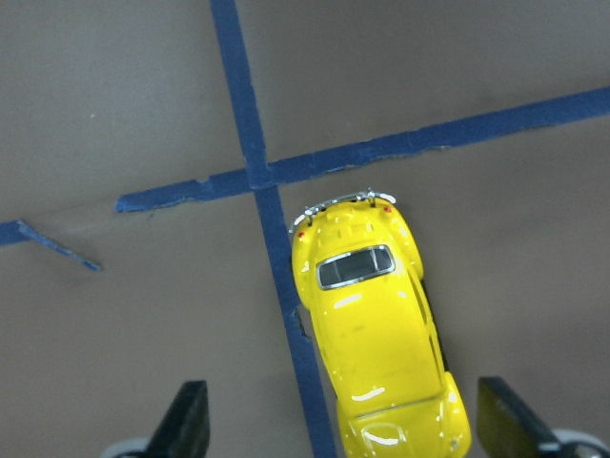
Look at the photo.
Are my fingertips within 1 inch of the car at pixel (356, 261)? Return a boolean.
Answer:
False
